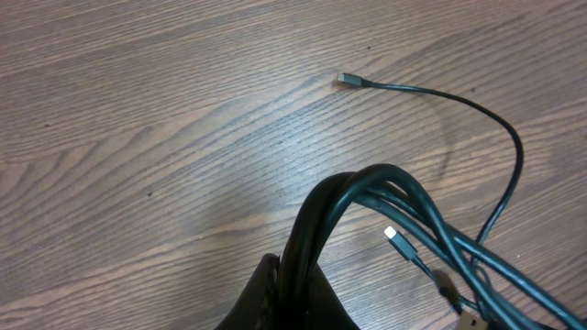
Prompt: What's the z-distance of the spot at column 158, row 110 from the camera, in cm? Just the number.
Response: 30.2

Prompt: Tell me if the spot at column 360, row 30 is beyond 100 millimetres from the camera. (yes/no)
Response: Yes

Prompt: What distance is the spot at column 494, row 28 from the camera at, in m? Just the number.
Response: 0.349

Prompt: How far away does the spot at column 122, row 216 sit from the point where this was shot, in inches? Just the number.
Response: 11.4

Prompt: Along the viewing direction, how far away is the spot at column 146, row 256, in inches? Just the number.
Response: 11.4

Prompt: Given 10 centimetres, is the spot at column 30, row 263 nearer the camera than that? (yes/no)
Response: No

